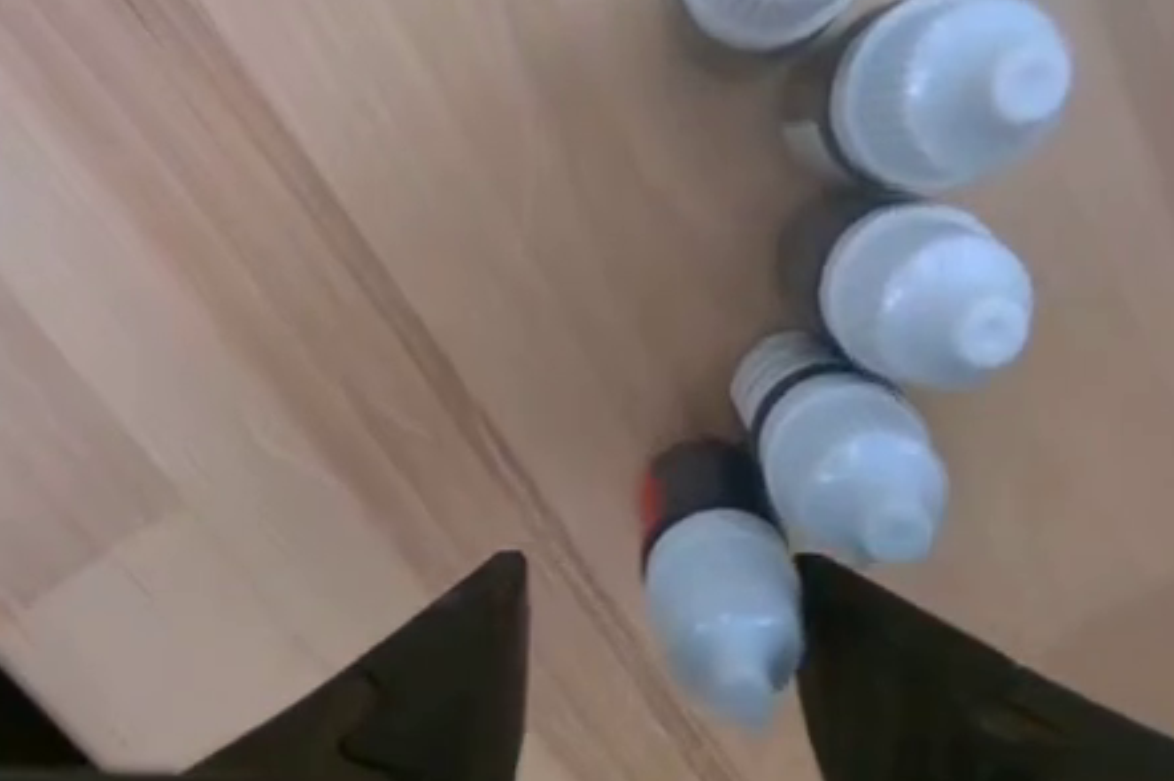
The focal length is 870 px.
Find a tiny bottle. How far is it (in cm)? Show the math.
Pixel: (853, 474)
Opposite edges: (765, 482), (916, 416)
Apparent size = √((916 − 765)² + (482 − 416)²) = 165 px
Physical size ≈ 1.6 cm
Depth = focal length × physical size / apparent size = 870 × 1.6 / 165 = 8.4 cm
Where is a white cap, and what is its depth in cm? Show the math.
Pixel: (760, 9)
Opposite edges: (686, 9), (843, 9)
Apparent size = 843 − 686 = 157 px
Physical size ≈ 1.4 cm
Depth = focal length × physical size / apparent size = 870 × 1.4 / 157 = 7.8 cm
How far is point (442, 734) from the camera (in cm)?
6.5
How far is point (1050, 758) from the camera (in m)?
0.061
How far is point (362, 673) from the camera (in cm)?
7.0
